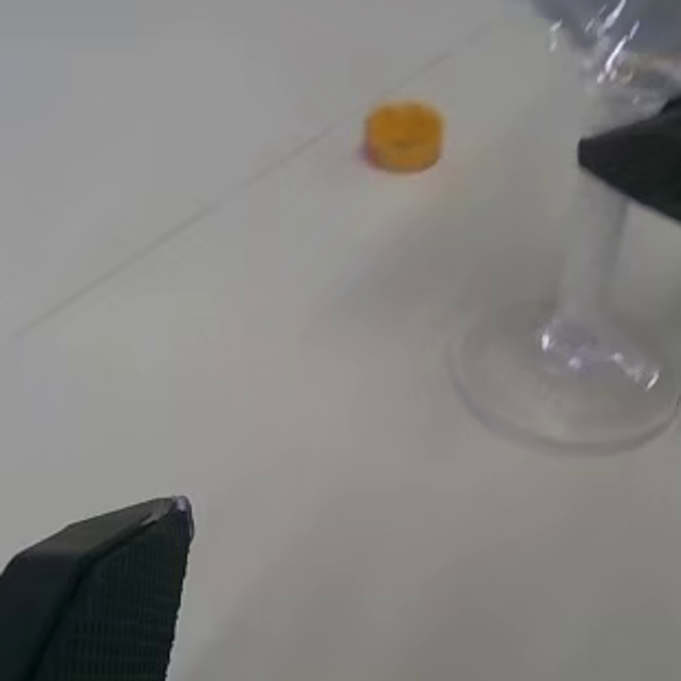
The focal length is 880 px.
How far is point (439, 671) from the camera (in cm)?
19.1
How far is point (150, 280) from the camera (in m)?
0.280
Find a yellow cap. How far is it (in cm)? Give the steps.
Location: (404, 131)
Endpoints: (366, 136), (441, 136)
Apparent span = 441 - 366 = 75 px
True span: about 2.9 cm
Depth = focal length * true span / apparent span = 880 * 2.9 / 75 = 34.0 cm
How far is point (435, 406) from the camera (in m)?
0.248
